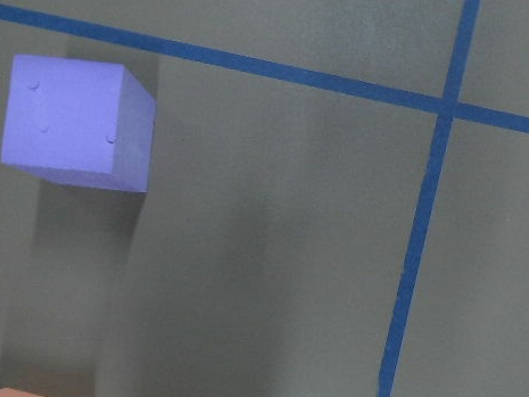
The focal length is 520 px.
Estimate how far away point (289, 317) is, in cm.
33.7
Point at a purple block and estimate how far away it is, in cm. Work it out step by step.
Location: (79, 124)
Edge pixels: (6, 114), (151, 130)
Apparent size = sqrt((151 - 6)**2 + (130 - 114)**2) = 146 px
Physical size ~ 8.0 cm
Depth = focal length * physical size / apparent size = 520 * 8.0 / 146 = 28.5 cm
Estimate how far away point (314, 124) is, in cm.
33.8
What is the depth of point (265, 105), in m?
0.339
